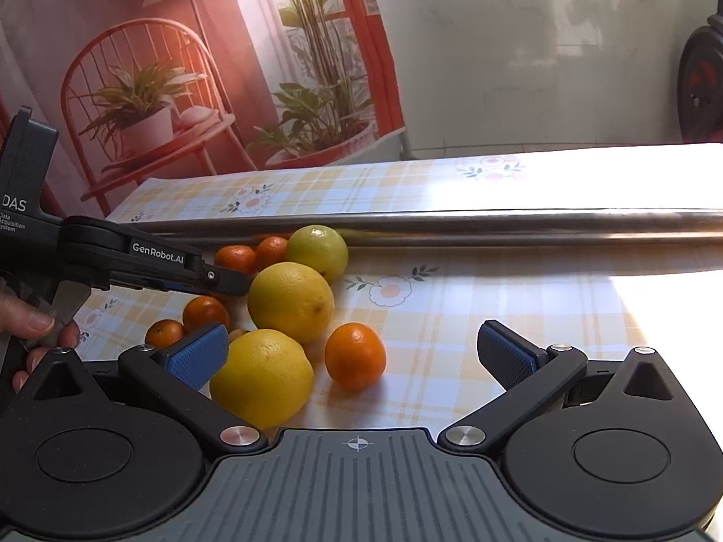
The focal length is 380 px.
**Question:** Width of the small orange at pixel (353, 355) please.
**Answer:** 3.6 cm

**Question:** What's the range from the camera to the small orange at pixel (353, 355)?
**Answer:** 20.3 cm

**Question:** Measure the big yellow lemon at pixel (263, 376) to the small orange at pixel (353, 355), straight line.
**Answer:** 5.1 cm

**Question:** Say the depth of the big yellow lemon at pixel (263, 376).
**Answer:** 18.5 cm

